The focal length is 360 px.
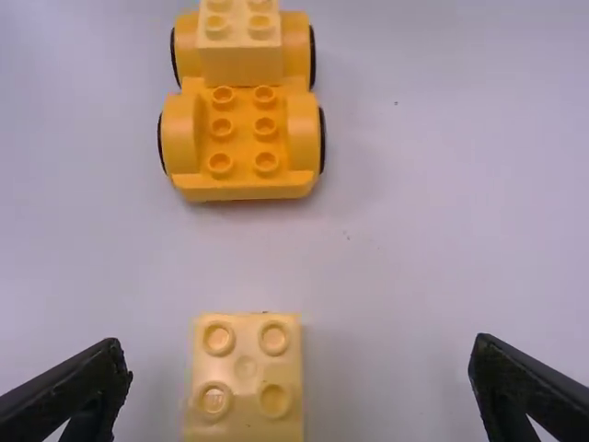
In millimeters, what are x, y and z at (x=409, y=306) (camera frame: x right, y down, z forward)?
(41, 29, 130)

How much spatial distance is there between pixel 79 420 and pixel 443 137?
0.17m

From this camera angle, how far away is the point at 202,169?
128 millimetres

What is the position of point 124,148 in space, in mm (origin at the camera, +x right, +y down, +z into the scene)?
(-74, -33, 156)

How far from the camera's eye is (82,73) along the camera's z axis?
17.5 centimetres

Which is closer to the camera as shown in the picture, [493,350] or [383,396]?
[493,350]

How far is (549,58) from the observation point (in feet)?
0.63

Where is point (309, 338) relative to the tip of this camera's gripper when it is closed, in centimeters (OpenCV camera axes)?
(0.4, 0.4, 2.9)

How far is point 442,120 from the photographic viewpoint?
0.17 m

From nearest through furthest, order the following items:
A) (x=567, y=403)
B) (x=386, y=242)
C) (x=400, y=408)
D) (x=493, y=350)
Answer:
1. (x=567, y=403)
2. (x=493, y=350)
3. (x=400, y=408)
4. (x=386, y=242)

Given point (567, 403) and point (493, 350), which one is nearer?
point (567, 403)

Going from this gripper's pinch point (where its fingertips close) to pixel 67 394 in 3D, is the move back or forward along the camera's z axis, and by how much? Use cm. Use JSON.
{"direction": "back", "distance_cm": 2.3}

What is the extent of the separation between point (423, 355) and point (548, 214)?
83mm

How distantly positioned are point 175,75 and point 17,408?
0.451ft

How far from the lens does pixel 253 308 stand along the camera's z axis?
12.8 cm

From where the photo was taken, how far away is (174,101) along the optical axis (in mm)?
128

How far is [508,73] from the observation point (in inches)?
7.29

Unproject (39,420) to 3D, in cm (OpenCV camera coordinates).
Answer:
(-4.7, 3.6, 6.5)

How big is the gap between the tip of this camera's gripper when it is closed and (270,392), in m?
0.01

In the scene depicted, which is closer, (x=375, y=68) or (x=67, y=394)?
(x=67, y=394)

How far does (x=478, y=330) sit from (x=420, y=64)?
0.437 ft

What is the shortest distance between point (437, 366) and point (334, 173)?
3.27 inches

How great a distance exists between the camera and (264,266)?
13.5 centimetres

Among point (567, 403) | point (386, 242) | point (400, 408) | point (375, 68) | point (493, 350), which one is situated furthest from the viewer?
point (375, 68)

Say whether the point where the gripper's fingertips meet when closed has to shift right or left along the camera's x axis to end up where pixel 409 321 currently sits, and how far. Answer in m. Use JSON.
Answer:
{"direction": "right", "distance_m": 0.040}

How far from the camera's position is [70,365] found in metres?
0.08
